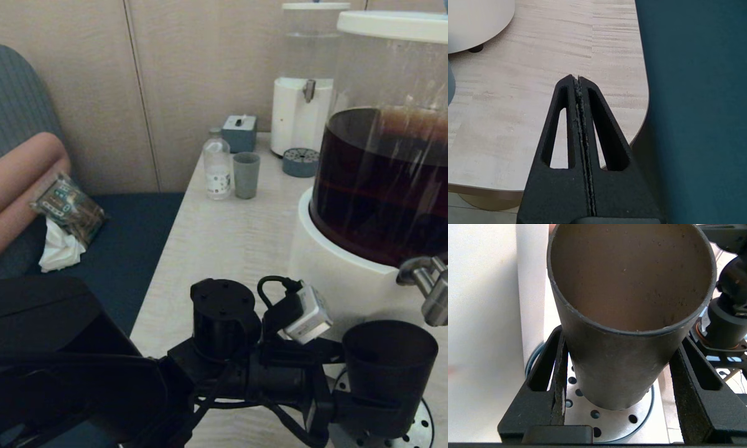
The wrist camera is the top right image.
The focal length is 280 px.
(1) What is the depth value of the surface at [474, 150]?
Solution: 0.244 metres
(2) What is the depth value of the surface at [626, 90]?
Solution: 0.320 metres
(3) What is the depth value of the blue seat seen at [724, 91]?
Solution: 0.737 metres
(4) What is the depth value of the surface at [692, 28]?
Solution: 0.893 metres
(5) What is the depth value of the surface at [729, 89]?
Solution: 0.745 metres
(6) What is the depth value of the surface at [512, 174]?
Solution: 0.236 metres
